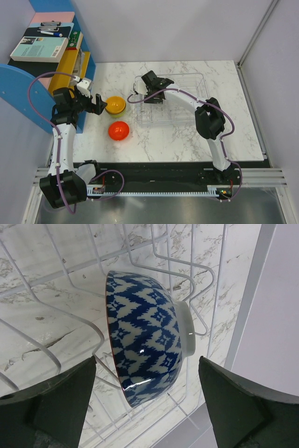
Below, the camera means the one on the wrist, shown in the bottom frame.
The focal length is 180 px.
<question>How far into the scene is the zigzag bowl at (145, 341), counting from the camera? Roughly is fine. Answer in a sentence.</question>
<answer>The photo places the zigzag bowl at (145, 341) at a depth of 11 centimeters.</answer>
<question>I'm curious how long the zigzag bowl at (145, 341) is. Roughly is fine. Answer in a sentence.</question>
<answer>Tip to tip, the zigzag bowl at (145, 341) measures about 9 centimeters.</answer>
